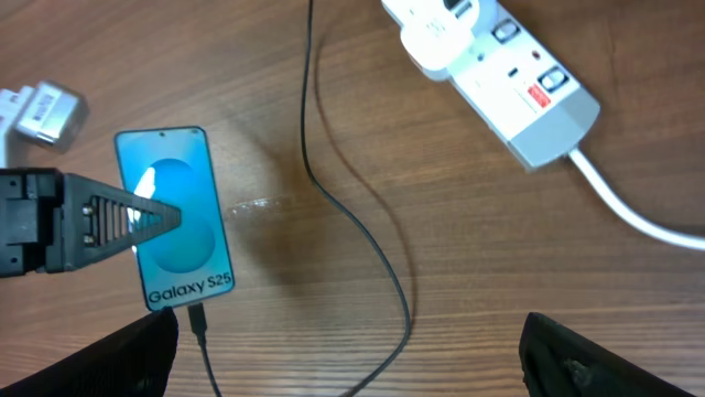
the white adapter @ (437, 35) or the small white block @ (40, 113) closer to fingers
The white adapter is closer.

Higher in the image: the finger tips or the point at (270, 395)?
The finger tips are higher in the image.

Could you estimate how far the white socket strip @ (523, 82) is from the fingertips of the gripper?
Roughly 25.5 cm.

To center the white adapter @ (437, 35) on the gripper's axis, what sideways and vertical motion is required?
The gripper should go 6.5 cm right and 7.1 cm up.

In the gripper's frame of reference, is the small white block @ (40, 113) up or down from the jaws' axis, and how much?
The gripper should go 2.2 cm up.

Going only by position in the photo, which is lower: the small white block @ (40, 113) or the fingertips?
The fingertips are lower in the photo.

